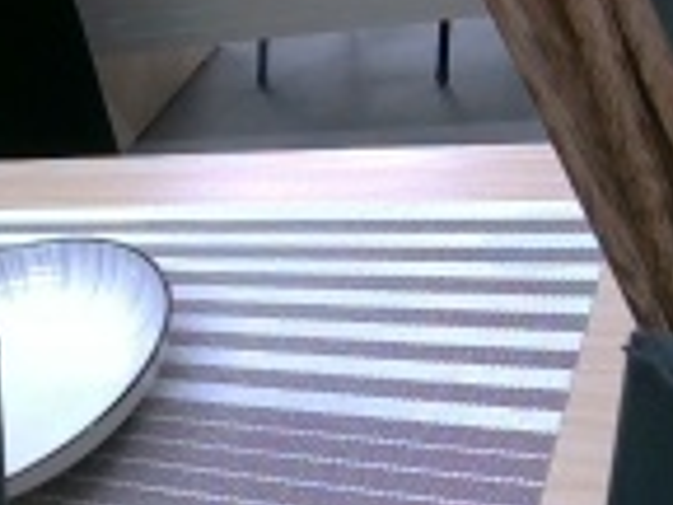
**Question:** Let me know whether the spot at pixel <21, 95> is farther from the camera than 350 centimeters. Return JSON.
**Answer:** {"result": false}

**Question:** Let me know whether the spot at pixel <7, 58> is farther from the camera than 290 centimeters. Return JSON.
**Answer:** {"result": false}

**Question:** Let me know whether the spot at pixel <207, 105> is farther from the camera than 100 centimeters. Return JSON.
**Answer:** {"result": true}

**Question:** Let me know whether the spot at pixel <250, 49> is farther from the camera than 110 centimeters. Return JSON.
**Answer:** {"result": true}

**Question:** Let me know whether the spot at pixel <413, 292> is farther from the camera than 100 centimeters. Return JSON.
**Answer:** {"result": false}

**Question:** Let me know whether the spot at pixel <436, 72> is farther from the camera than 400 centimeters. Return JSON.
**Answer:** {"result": false}

